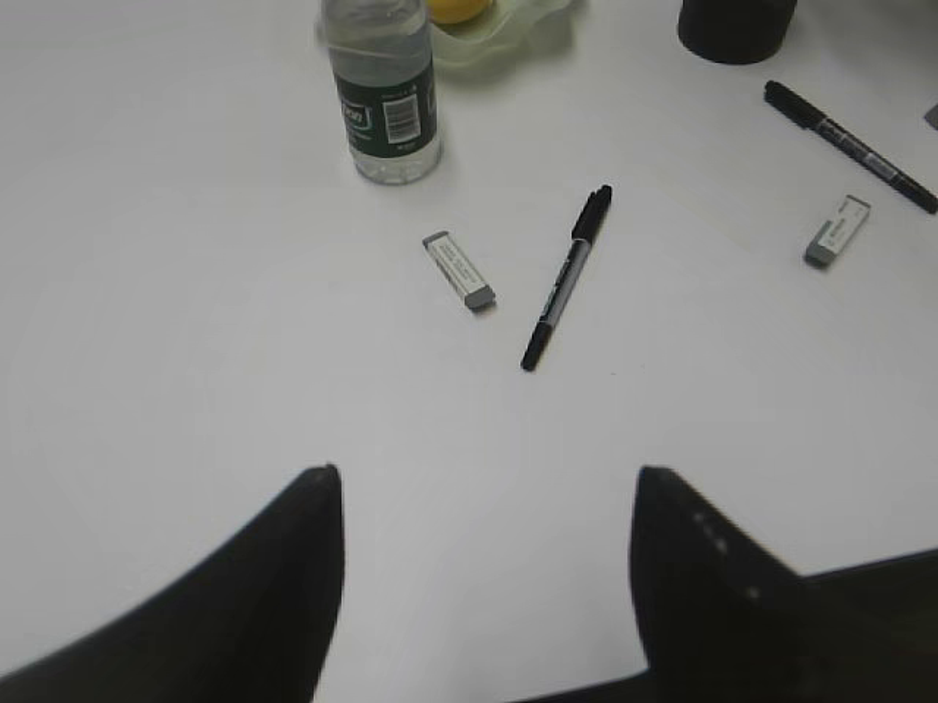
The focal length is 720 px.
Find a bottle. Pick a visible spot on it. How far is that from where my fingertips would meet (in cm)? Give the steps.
Where the fingertips would meet: at (482, 515), depth ~ 12.0 cm
Bottle: at (378, 37), depth ~ 38.4 cm
Forward = object depth - fingertip depth = 38.4 - 12.0 = 26.4 cm
Right of the fingertips ~ -5.0 cm
Down from the fingertips ~ -18.4 cm
Total distance = sqrt(forward**2 + right**2 + down**2) = sqrt(26.4**2 + (-5.0)**2 + (-18.4)**2) = 32.6 cm
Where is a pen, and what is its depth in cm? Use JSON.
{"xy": [597, 204], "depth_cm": 44.1}
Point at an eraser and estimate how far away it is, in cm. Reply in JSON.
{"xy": [466, 281], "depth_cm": 40.9}
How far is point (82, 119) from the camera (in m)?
0.514
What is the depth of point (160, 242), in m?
0.447
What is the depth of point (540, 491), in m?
0.349
